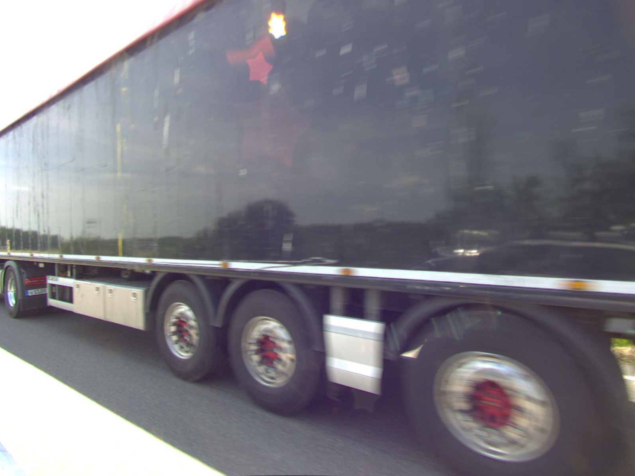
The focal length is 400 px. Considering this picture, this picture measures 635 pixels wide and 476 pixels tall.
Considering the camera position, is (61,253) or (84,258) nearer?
(84,258)

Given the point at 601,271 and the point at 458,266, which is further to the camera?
the point at 458,266

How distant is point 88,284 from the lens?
6221 mm

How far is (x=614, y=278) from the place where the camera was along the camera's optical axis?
1.95 m

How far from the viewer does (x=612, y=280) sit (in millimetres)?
1944

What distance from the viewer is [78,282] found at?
6368mm

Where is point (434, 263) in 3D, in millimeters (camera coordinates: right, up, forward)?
(703, -152, 2429)

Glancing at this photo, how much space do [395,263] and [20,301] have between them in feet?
26.5

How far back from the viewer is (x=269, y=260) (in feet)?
10.5

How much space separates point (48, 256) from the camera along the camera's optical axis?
20.6ft

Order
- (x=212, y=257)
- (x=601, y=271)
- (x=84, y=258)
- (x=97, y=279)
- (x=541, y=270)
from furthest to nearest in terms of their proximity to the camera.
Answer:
(x=97, y=279) > (x=84, y=258) > (x=212, y=257) > (x=541, y=270) > (x=601, y=271)

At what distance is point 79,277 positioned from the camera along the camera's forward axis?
20.7 feet

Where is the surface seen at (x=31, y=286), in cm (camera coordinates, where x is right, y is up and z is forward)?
(-502, -83, 668)

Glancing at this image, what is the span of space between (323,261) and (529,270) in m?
1.29

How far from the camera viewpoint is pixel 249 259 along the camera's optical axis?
10.9 ft

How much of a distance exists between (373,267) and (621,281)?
4.09 feet

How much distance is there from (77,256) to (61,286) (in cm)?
101

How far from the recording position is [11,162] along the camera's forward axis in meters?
8.55

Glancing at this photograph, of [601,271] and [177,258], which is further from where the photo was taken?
[177,258]

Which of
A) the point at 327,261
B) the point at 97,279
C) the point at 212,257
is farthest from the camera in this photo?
the point at 97,279

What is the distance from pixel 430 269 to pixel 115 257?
159 inches

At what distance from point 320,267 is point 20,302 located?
898 cm

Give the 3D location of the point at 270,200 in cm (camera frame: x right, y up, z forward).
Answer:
(-38, 29, 320)
